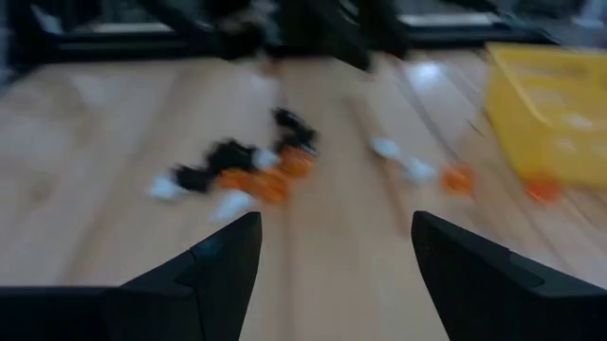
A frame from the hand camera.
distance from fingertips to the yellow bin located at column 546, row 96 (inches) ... 13.0
